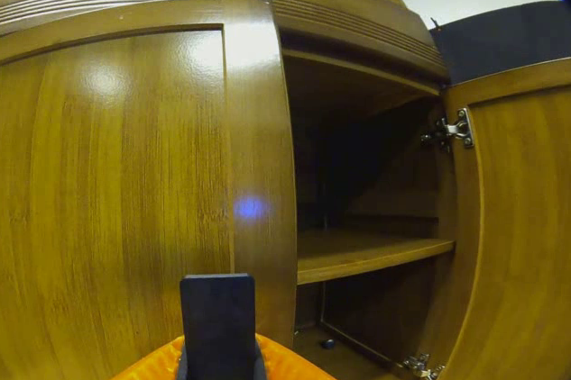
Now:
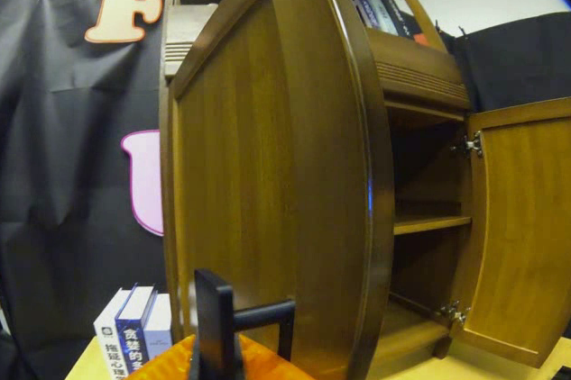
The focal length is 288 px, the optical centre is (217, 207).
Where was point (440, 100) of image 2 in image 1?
[402, 56]
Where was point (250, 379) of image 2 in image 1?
on the gripper
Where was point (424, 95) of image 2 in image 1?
[372, 43]
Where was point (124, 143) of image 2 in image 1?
out of view
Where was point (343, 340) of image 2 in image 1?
on the gripper
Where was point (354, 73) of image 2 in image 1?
moved
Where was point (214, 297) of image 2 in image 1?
on the gripper
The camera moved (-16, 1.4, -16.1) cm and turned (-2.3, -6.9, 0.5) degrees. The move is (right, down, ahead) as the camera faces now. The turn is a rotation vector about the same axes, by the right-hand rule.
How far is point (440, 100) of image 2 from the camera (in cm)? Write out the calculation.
Match in image 1: (402, 56)
Lens distortion: too large to triangulate
Depth by eye ≈ 34.8 cm
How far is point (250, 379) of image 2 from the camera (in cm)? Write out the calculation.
Match in image 1: it moves with the camera, so can't triangulate
Depth by eye ≈ 9.0 cm
